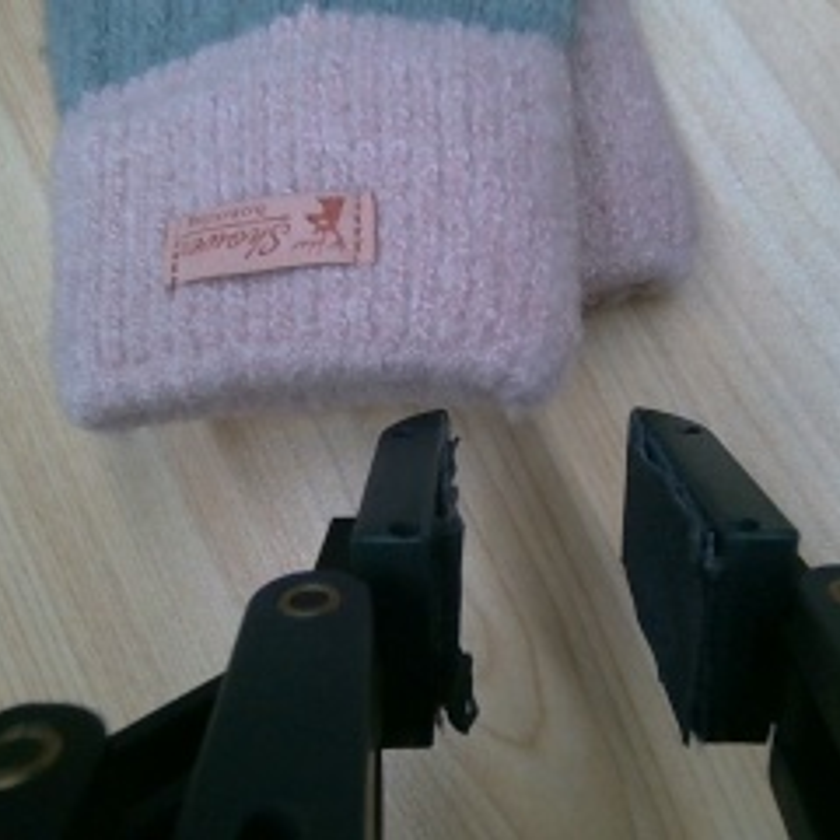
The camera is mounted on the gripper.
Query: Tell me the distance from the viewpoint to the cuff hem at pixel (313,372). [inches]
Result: Around 4.3 inches.
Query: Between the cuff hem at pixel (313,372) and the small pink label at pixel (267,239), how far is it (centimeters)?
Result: Around 2.0 centimeters.
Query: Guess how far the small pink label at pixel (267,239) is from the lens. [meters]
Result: Around 0.109 meters.
